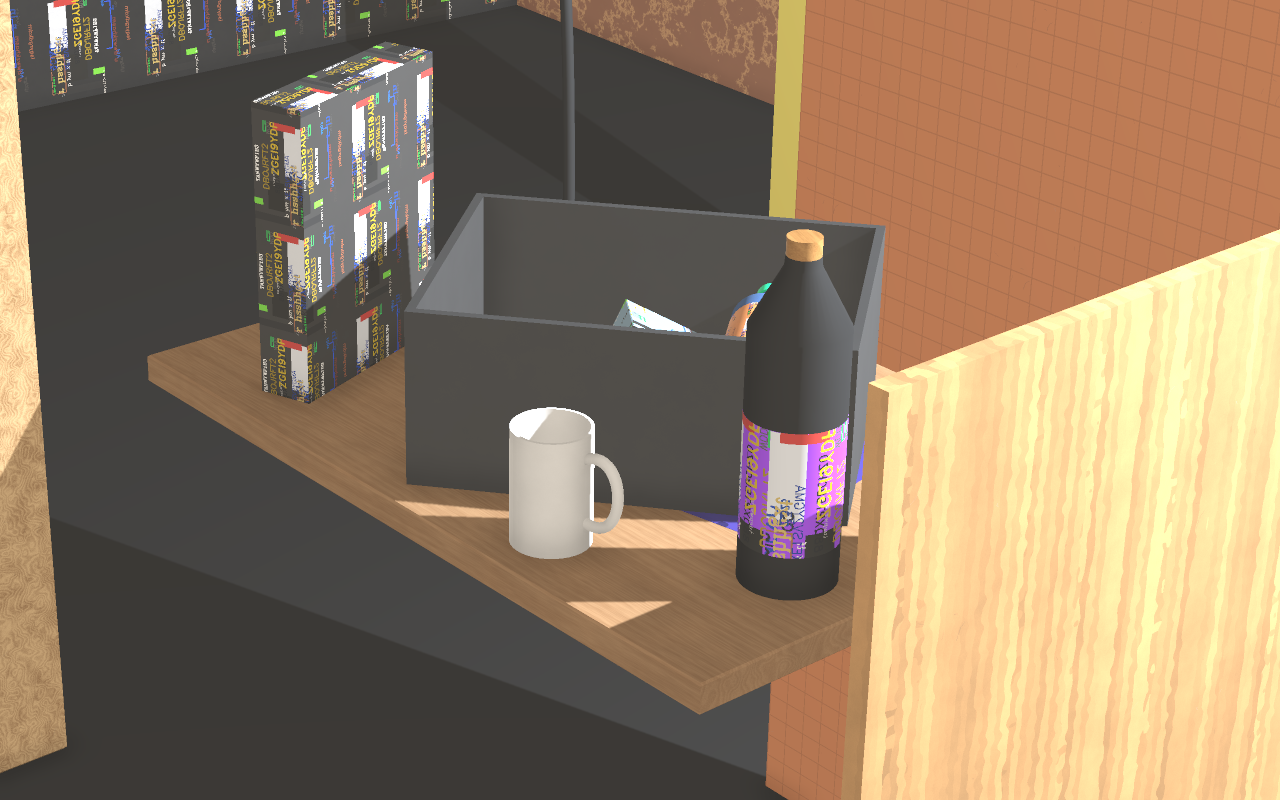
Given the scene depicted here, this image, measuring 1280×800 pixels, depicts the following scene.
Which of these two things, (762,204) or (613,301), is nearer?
(613,301)

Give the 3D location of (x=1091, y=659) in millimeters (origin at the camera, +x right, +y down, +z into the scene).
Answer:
(361, 208, 2166)

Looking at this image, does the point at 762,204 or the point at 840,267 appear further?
the point at 762,204

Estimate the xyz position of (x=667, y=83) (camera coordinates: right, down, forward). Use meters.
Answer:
(0.064, -0.737, 6.303)

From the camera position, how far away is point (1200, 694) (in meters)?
2.300

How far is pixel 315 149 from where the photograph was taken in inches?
98.71

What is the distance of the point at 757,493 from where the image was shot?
7.358ft

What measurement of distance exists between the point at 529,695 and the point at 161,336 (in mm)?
1414

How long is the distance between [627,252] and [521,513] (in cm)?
40.8

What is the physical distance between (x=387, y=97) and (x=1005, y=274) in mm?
809

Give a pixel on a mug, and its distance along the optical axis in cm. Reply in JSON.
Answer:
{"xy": [556, 483], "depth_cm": 229.7}

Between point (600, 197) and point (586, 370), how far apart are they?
10.732 feet

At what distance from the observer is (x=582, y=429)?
7.677ft

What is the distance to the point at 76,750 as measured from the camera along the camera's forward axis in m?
3.670

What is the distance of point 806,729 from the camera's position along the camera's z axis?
11.596 feet

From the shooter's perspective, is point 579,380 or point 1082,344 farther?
point 579,380

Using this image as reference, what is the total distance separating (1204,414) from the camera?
2155 millimetres

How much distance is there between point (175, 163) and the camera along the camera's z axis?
5742 mm
